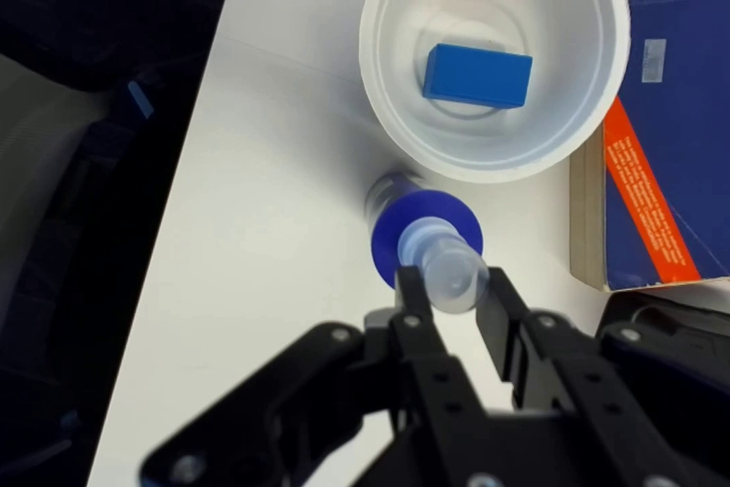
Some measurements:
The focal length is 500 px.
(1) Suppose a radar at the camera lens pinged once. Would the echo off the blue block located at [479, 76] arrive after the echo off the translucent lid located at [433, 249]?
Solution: Yes
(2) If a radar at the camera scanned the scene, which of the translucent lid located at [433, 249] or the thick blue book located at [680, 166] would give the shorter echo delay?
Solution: The translucent lid
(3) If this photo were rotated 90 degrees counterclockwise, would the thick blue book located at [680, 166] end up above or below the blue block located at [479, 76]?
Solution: Above
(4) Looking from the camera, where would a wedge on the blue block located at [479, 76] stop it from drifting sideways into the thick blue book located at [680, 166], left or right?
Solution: Right
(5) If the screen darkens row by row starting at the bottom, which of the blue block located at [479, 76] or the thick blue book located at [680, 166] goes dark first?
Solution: The thick blue book
